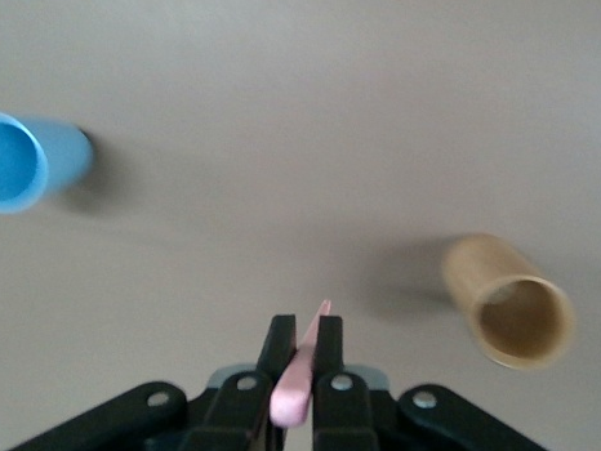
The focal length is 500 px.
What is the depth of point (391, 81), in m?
0.50
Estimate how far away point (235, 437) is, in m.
0.09
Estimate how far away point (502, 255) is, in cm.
44.0
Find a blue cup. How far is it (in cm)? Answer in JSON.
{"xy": [5, 160], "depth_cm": 46.8}
